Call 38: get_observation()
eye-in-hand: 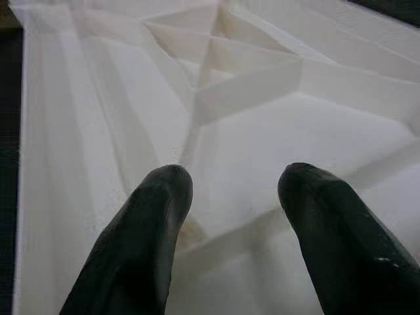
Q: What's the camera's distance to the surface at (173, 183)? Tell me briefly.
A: Maybe 8.1 centimetres.
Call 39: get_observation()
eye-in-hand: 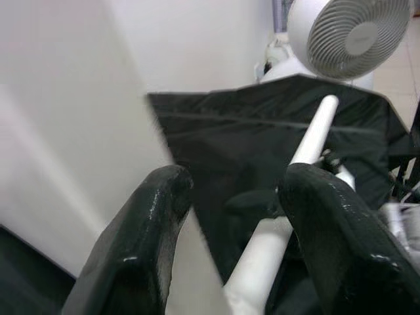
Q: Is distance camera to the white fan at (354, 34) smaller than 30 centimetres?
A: no
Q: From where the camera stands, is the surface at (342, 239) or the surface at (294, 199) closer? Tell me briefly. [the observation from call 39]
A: The closer one is the surface at (342, 239).
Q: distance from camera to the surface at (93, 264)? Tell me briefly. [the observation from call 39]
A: Roughly 6.0 centimetres.
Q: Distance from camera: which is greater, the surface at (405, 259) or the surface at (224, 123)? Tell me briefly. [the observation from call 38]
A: The surface at (224, 123) is deeper.
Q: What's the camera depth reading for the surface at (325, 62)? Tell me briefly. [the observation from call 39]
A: Roughly 73.3 centimetres from the viewpoint.
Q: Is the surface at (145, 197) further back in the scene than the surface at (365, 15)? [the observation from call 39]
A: no
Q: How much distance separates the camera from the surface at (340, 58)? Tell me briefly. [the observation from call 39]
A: I'd estimate 72.8 centimetres.
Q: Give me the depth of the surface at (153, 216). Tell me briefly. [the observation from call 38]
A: Depth: 6.5 centimetres.
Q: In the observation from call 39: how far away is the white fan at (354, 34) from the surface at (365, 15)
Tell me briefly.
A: About 4.5 centimetres apart.
